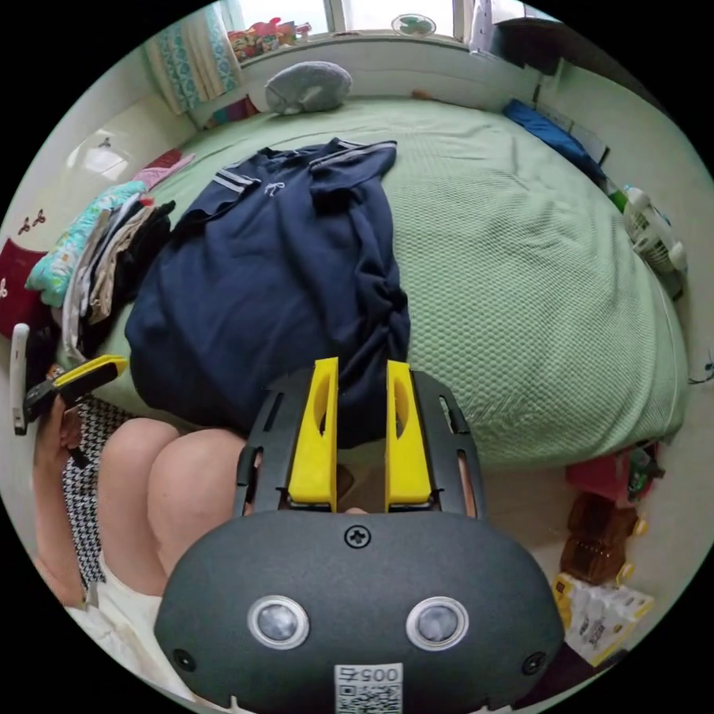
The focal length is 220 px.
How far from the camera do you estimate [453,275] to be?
25.2 cm

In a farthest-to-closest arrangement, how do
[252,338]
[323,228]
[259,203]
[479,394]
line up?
[259,203] > [323,228] > [252,338] > [479,394]

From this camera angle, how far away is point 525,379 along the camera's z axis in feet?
0.698

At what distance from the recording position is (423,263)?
0.261 m

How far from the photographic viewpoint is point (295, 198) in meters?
0.343

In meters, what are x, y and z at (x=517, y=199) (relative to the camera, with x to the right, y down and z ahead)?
(0.302, -0.311, 0.292)

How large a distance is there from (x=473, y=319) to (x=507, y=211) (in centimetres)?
25.1

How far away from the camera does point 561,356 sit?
213mm

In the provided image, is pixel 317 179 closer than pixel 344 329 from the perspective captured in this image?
No

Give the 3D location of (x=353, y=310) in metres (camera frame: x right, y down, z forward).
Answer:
(-0.005, -0.051, 0.239)

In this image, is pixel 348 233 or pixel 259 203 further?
pixel 259 203

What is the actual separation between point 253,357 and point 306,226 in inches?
8.67

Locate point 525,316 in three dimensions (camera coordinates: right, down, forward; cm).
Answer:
(21.3, -5.5, 23.0)

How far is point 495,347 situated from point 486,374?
3.4 centimetres

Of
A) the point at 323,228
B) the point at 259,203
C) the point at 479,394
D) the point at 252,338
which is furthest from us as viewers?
the point at 259,203

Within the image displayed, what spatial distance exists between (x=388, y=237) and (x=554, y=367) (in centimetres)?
27.1

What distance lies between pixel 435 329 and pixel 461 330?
1.21 inches

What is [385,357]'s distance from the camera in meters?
0.210

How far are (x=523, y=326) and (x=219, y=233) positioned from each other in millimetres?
517

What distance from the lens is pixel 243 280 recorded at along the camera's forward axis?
0.304 metres

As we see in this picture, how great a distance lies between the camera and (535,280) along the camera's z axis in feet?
0.803

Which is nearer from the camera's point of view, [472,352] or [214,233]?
[472,352]

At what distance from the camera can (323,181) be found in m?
0.354
